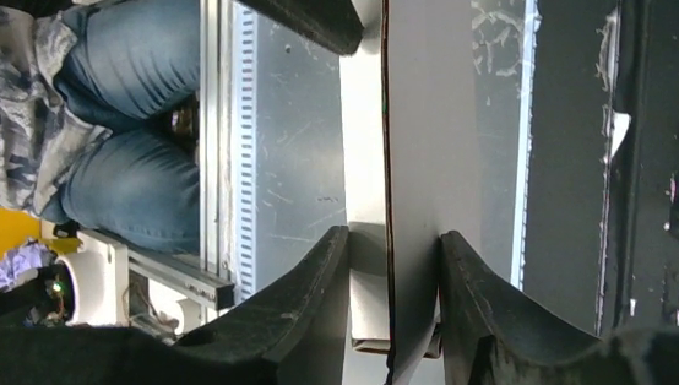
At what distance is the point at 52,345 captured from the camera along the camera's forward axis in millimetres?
36

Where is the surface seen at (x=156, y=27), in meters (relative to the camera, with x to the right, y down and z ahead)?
(-0.276, -0.252, 0.835)

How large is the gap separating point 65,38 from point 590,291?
0.97 meters

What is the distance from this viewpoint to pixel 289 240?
60.3cm

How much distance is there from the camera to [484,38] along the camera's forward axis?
0.40 m

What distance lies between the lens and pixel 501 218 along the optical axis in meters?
0.40

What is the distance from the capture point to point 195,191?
0.81 m

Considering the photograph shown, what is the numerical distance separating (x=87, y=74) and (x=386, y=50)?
0.98 m

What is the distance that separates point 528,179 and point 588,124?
0.06 metres

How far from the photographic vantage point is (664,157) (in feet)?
1.03

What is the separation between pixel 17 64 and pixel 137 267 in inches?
18.29

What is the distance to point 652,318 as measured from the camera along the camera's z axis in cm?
32.9

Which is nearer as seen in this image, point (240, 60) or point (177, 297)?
point (240, 60)

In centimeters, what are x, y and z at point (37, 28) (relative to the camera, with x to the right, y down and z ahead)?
(-57.5, -31.5, 107.3)

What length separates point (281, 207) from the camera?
1.997ft

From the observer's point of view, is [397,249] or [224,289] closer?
[397,249]

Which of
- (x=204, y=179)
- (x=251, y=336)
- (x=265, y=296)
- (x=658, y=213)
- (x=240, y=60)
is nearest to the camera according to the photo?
(x=251, y=336)

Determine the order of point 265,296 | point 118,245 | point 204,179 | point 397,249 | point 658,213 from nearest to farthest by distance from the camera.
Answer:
point 265,296 < point 397,249 < point 658,213 < point 204,179 < point 118,245

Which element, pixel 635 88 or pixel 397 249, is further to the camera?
pixel 635 88

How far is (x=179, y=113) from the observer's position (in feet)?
3.53

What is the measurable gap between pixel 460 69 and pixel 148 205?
0.74 m

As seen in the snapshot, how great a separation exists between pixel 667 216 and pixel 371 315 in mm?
270

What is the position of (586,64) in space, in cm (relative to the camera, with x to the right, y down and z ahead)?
(17.0, -8.8, 34.5)
